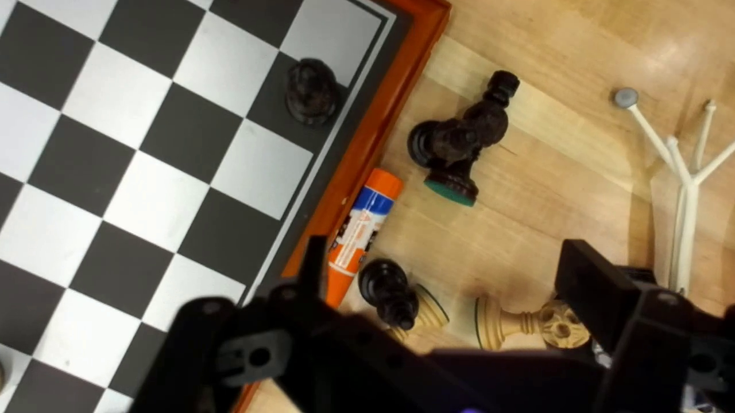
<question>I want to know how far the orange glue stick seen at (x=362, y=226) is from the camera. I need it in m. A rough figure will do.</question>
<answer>0.23 meters</answer>
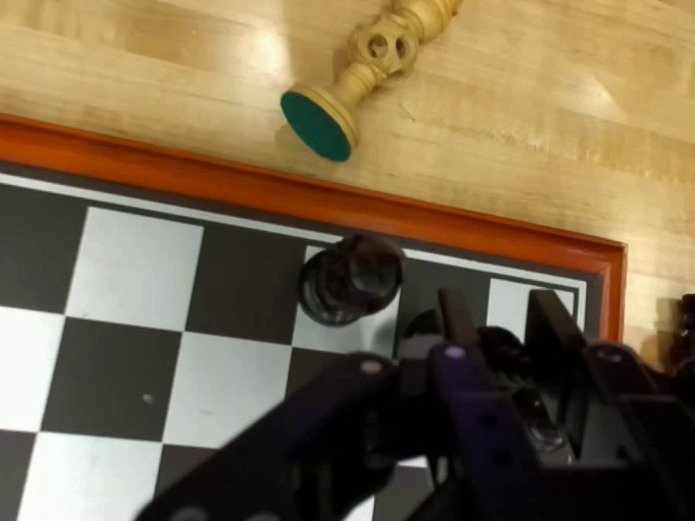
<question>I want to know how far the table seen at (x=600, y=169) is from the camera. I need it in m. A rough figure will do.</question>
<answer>0.28 meters</answer>
